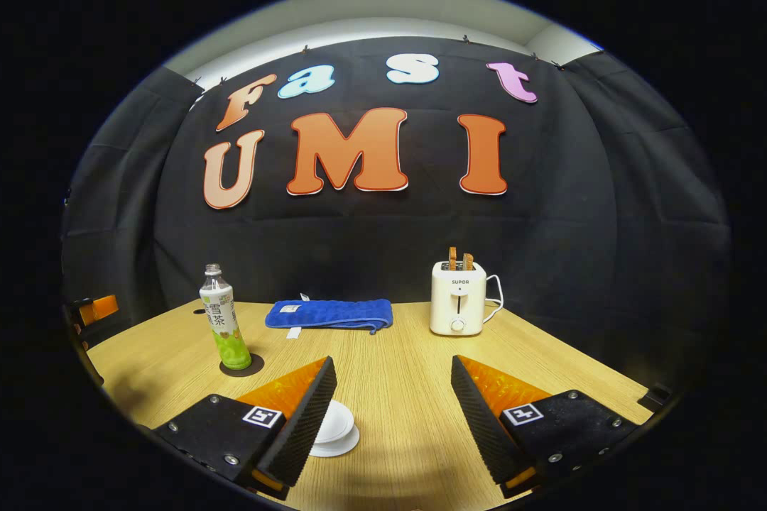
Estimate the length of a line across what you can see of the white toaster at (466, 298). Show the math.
Real size ≈ 13.9 cm
Opposite edges: (431, 297), (485, 299)
Size in the image = sqrt((485 - 431)^2 + (299 - 297)^2) = 54 px
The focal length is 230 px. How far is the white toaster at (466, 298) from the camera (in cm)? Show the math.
Depth = focal length * real size / size in the image = 230 * 13.9 / 54 = 59.2 cm
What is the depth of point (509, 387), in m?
0.091
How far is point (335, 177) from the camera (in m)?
0.750
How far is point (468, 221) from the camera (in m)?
0.821
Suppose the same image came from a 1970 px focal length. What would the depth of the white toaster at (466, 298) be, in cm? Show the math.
Depth = focal length * real size / size in the image = 1970 * 13.9 / 54 = 507.1 cm
